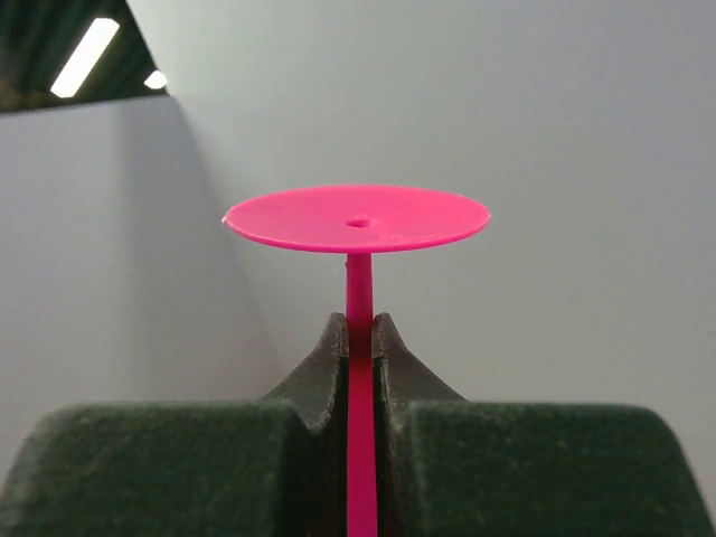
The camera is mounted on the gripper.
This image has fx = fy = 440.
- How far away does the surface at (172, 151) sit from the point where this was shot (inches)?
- 34.0 inches
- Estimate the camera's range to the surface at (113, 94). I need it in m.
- 3.057 metres
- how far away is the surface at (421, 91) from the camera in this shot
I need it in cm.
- 52.7 centimetres
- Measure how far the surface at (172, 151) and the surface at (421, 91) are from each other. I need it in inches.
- 22.1 inches
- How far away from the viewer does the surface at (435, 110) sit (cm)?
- 52.7 centimetres
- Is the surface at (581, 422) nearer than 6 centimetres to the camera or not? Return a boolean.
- True
